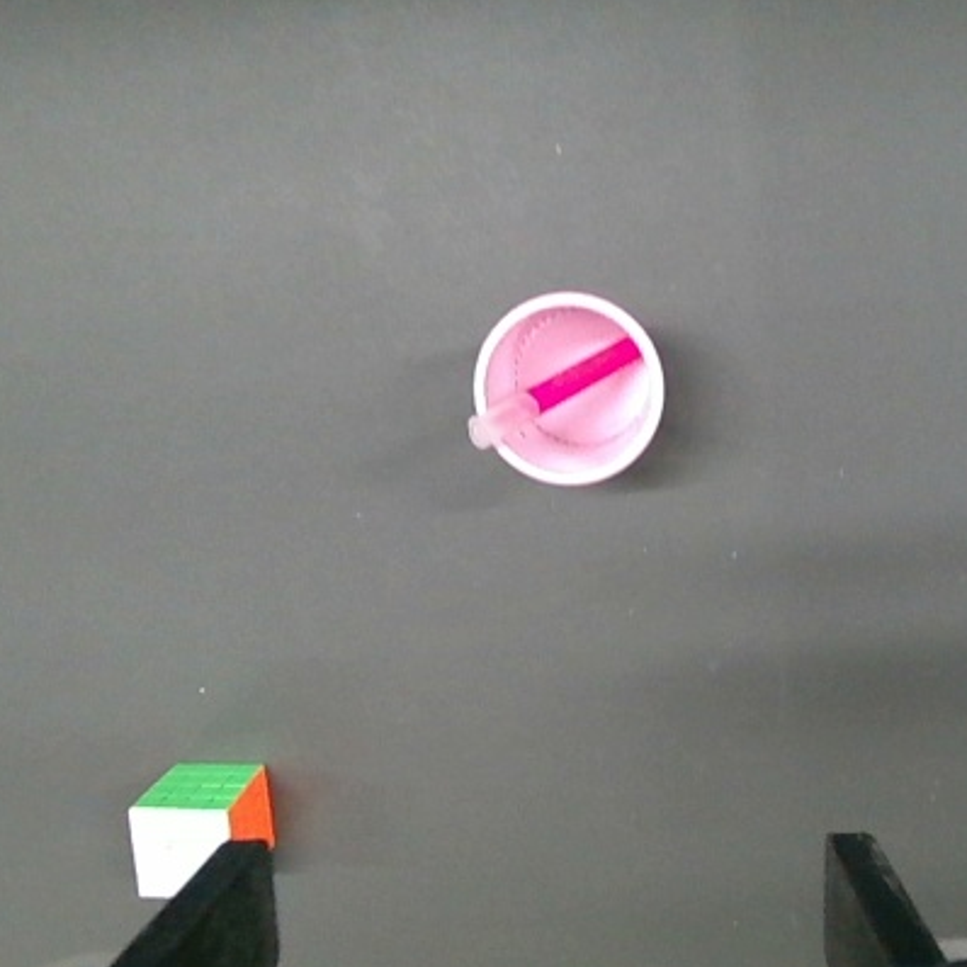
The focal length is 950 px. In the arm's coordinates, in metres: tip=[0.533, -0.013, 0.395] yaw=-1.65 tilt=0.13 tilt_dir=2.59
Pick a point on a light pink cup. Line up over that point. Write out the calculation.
Light pink cup: at (591, 436)
Spot straight below the gripper: (634, 511)
Gap right in the picture ≈ -0.024 m
Gap up in the picture ≈ 0.045 m
Picture right, in the arm's axes = (cos(yaw), sin(yaw)) = (cos(-1.65), sin(-1.65)) = (-0.079, -0.997)
Picture up, in the arm's axes = (-sin(yaw), cos(yaw)) = (0.997, -0.079)
Move = gap right × picture right + gap up × picture up = -0.024 × (-0.079, -0.997) + 0.045 × (0.997, -0.079) = (0.047, 0.020) m
Target = tip + move = (0.533, -0.013) + (0.047, 0.020) = (0.580, 0.007) m
Distance to move = √(0.047² + 0.020²) = 0.051 m
Lined up to begin with (within 0.02 m)? 0.051 ≥ 0.02, so no
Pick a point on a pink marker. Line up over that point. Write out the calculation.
Pink marker: at (526, 404)
Spot straight below the gripper: (634, 511)
Gap right in the picture ≈ -0.048 m
Gap up in the picture ≈ 0.069 m
Picture right, in the arm's axes = (cos(yaw), sin(yaw)) = (cos(-1.65), sin(-1.65)) = (-0.079, -0.997)
Picture up, in the arm's axes = (-sin(yaw), cos(yaw)) = (0.997, -0.079)
Move = gap right × picture right + gap up × picture up = -0.048 × (-0.079, -0.997) + 0.069 × (0.997, -0.079) = (0.073, 0.042) m
Target = tip + move = (0.533, -0.013) + (0.073, 0.042) = (0.606, 0.029) m
Distance to move = √(0.073² + 0.042²) = 0.084 m
Lined up to begin with (within 0.02 m)? 0.084 ≥ 0.02, so no
